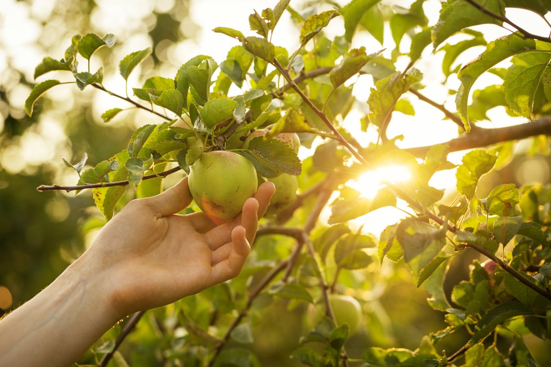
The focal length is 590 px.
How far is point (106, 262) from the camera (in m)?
0.592
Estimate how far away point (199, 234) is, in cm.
65.6
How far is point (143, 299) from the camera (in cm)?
58.3
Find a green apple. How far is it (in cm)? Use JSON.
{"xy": [222, 184], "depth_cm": 53.4}
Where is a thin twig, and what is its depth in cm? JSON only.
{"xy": [105, 183], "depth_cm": 53.7}
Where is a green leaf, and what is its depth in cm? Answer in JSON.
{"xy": [486, 63], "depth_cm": 51.0}
